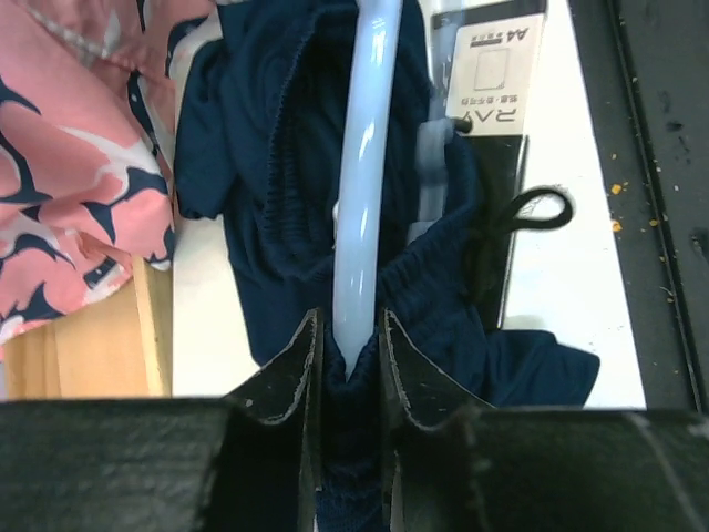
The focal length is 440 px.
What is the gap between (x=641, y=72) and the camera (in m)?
0.273

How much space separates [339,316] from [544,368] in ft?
0.634

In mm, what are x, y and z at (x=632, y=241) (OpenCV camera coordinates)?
(174, -17, 277)

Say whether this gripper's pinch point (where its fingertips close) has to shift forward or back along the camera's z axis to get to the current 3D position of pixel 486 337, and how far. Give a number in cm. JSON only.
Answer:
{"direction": "forward", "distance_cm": 12.5}

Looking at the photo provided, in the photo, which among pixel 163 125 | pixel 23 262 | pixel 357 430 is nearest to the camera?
pixel 357 430

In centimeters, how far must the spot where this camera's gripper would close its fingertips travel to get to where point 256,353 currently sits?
20.2

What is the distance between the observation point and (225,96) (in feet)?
0.967

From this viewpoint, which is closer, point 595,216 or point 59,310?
point 595,216

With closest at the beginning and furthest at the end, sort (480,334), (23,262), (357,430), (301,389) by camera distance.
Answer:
(301,389) → (357,430) → (480,334) → (23,262)

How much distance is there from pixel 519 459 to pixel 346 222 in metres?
0.097

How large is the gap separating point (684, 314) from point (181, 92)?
1.379ft

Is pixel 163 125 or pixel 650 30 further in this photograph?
pixel 163 125

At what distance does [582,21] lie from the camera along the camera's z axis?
293 mm

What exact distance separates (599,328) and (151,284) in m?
0.356

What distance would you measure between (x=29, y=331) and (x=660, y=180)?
2.020ft

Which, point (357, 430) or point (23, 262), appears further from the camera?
point (23, 262)

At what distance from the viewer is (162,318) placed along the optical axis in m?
0.384

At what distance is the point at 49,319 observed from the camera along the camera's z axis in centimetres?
47.4

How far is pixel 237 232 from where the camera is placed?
1.111ft

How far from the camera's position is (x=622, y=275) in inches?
10.92

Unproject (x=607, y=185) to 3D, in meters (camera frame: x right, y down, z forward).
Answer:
(0.163, -0.054, 0.285)

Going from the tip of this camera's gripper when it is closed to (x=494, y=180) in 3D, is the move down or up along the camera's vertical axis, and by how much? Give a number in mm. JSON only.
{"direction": "up", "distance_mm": 78}

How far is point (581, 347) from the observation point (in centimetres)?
28.2

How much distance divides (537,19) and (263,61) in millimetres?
185

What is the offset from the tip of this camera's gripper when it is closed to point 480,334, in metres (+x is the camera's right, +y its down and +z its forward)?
(0.076, 0.023, 0.122)

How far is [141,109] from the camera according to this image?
1.121 ft

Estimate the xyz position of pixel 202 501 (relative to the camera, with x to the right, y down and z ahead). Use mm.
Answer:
(-12, 17, 32)
